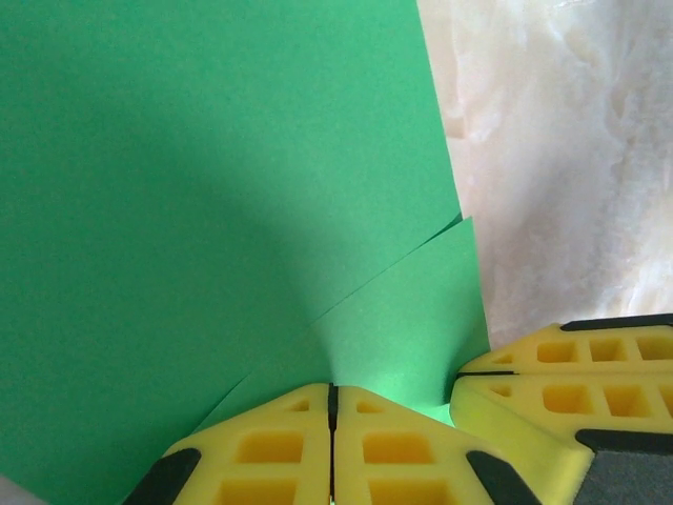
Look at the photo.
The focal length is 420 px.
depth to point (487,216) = 11 centimetres
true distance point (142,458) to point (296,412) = 3 centimetres
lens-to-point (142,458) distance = 7 centimetres
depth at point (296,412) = 8 centimetres
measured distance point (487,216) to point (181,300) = 8 centimetres
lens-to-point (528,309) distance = 14 centimetres
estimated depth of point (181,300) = 7 centimetres
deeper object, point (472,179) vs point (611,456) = point (472,179)
